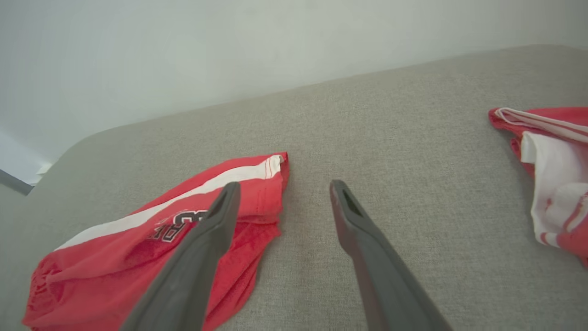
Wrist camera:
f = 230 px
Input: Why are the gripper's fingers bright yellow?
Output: They aren't yellow; they're dark grey.
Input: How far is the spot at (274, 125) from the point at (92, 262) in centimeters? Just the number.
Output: 25.9
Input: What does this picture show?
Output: Two dark gripper fingers reach over a grey surface with a piece of red and white fabric on each side, in front of a pale wall.
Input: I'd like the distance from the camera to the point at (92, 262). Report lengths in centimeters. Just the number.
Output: 20.6
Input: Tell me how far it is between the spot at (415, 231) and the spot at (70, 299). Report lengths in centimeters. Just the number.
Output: 32.4
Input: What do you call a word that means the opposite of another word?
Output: An antonym
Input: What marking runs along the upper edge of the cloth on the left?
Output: A white stripe
